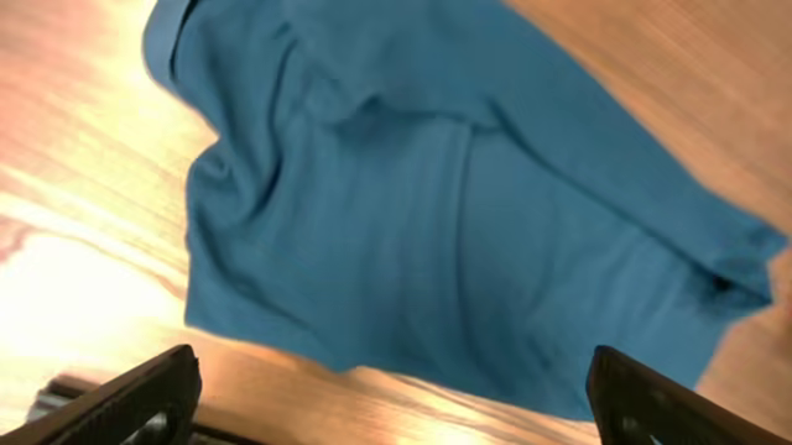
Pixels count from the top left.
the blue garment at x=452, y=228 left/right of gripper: right
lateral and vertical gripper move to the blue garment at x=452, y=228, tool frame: 56 millimeters right; 111 millimeters down
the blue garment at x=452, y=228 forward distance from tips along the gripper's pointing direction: 293 millimeters
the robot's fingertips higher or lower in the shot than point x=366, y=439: higher
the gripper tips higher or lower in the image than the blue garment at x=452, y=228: lower
